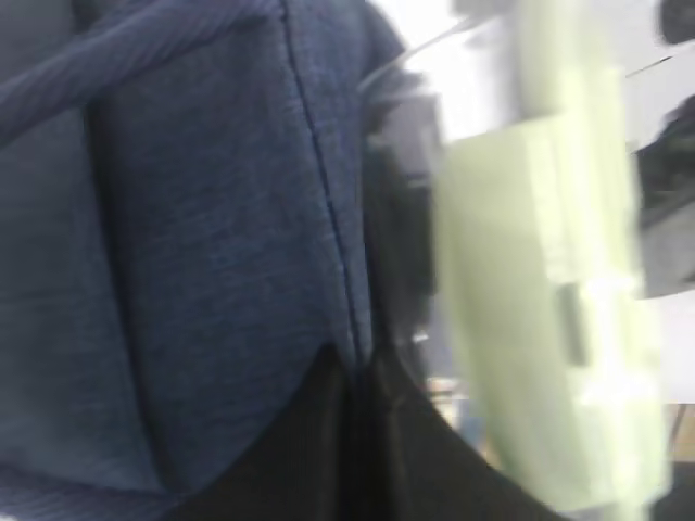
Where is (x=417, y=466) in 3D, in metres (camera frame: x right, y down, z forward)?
(0.010, 0.030, 0.073)

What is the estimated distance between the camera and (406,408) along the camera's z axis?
8.8 centimetres

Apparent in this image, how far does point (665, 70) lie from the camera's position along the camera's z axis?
2.743ft

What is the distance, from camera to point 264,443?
8.0 cm

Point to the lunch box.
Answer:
[521, 326]

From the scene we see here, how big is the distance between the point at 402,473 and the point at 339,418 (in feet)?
0.067

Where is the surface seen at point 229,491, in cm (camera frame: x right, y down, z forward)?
(-1.5, 3.1, 6.7)

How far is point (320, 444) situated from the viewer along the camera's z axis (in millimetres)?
78

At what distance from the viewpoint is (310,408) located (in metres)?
0.090

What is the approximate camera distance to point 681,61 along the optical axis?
32.23 inches

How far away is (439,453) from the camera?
75 millimetres

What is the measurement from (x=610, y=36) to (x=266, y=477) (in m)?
0.944

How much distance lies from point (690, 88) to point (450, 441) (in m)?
0.951

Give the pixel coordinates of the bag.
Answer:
[217, 250]

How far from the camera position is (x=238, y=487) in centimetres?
6.8
